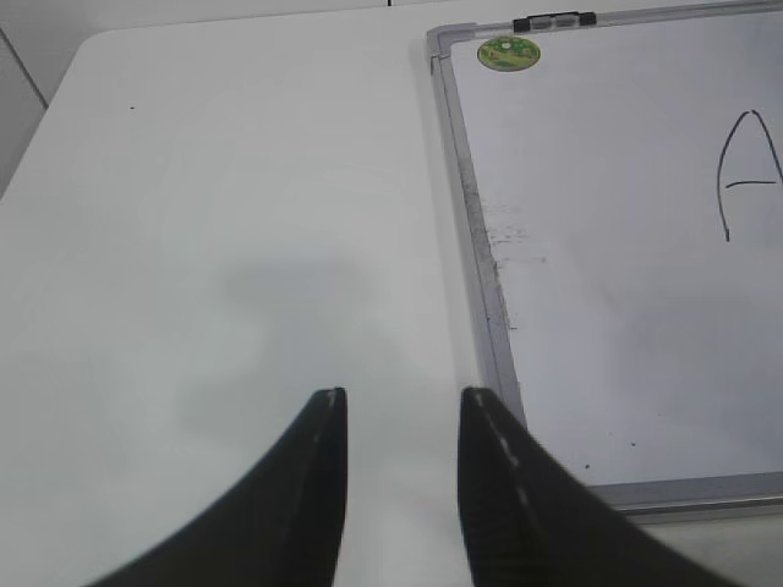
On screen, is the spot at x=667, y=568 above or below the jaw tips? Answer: Below.
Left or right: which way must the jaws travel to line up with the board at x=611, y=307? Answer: Right.
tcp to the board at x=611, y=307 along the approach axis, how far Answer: 9.2 inches.
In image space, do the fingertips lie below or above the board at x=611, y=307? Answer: Below.
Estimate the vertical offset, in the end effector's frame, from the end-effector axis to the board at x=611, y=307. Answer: Down by 2.9 inches.
